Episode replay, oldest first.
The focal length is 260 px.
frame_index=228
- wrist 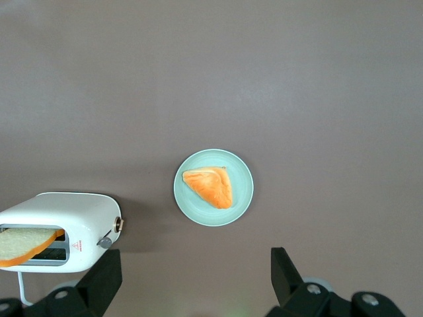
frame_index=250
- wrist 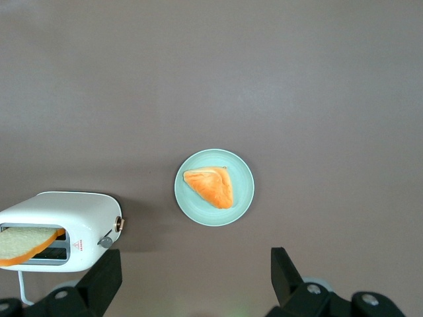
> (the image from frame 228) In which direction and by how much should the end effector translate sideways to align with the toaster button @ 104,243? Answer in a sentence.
The horizontal offset in the image from the tool tip to the toaster button @ 104,243 is 22.1 centimeters left.
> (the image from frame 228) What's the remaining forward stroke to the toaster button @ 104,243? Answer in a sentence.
Measured along the approach axis, the fingertips are short of the toaster button @ 104,243 by 35.3 centimeters.
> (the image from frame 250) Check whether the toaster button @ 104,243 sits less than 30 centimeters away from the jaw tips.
no
